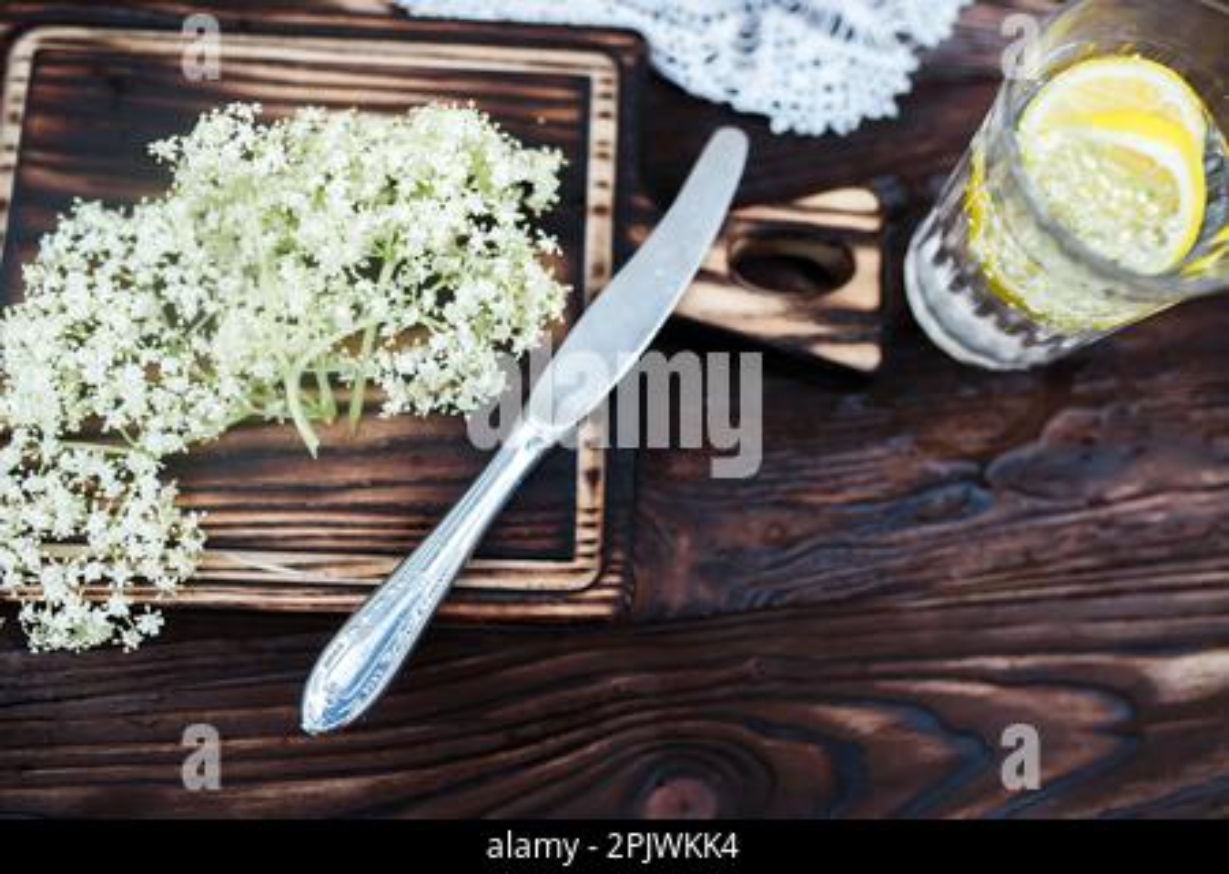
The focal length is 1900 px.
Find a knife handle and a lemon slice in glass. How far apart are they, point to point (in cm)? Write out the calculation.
Knife handle: at (413, 594), depth ≈ 52.2 cm
Lemon slice in glass: at (1121, 187), depth ≈ 53.9 cm
Difference in the image plane ≈ 22.9 cm
Depth difference = 53.9 − 52.2 = 1.7 cm
Straight-line distance = √(difference in the image plane² + depth difference²) = √(22.9² + 1.7²) = 23.0 cm
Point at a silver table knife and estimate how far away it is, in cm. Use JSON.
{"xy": [528, 441], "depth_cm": 53.4}
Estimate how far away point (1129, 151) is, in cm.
54.2
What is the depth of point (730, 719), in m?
0.552
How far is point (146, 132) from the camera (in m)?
0.569
